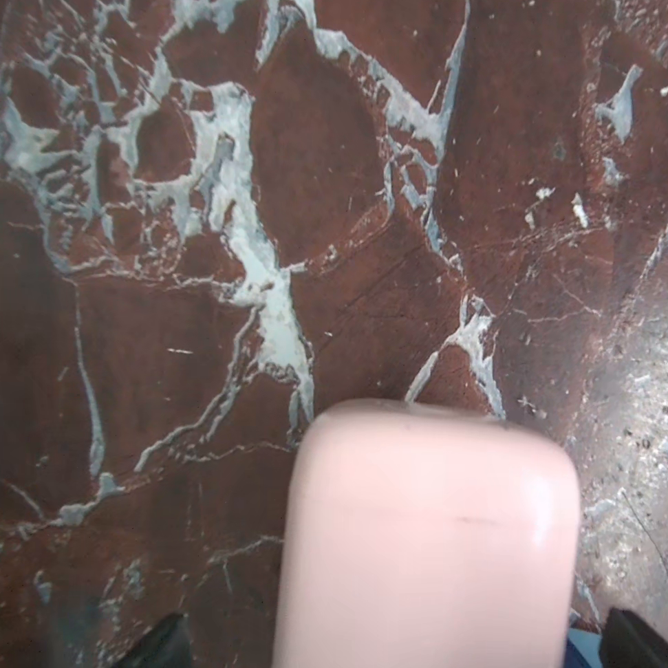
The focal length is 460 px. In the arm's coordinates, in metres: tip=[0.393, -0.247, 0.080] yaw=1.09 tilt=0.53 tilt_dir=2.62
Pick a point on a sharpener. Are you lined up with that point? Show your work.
Sharpener: at (424, 587)
Spot straight below the gripper: (398, 628)
Offset right in the image ≈ 0.005 m
Offset up in the image ≈ 0.015 m
Image right, in the arm's axes = (cos(yaw), sin(yaw)) = (cos(1.09), sin(1.09)) = (0.462, 0.887)
Image up, in the arm's axes = (-sin(yaw), cos(yaw)) = (-0.887, 0.462)
Move = offset right × image right + offset up × image up = 0.005 × (0.462, 0.887) + 0.015 × (-0.887, 0.462) = (-0.011, 0.011) m
New position = tip + move = (0.393, -0.247) + (-0.011, 0.011) = (0.382, -0.236) m
Length of the move = √((-0.011)² + 0.011²) = 0.016 m
Lined up (within 0.02 m)? 0.016 < 0.02, so yes
